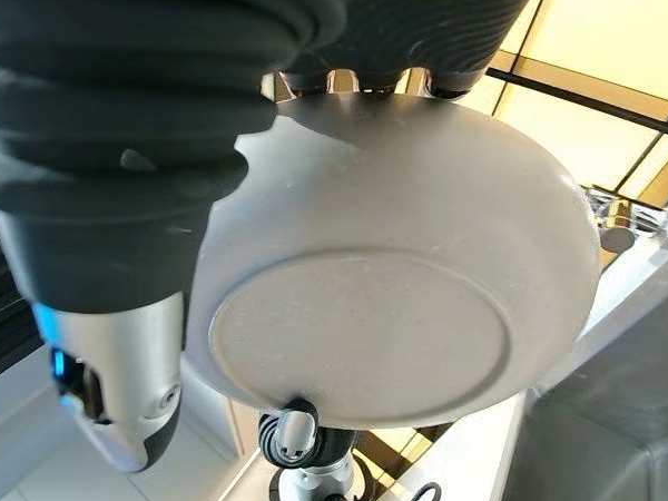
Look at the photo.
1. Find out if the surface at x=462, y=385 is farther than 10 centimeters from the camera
yep
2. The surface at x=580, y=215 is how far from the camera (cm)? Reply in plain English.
By my estimate, the surface at x=580, y=215 is 12.8 centimeters from the camera.
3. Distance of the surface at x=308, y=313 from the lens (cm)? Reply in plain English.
From where the picture was taken, the surface at x=308, y=313 is about 14.5 centimeters away.
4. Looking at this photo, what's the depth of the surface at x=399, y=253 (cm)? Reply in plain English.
In camera coordinates, the surface at x=399, y=253 has a depth of 11.1 centimeters.
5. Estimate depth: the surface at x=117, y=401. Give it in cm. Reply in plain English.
The camera's distance to the surface at x=117, y=401 comes out to 7.0 centimeters.
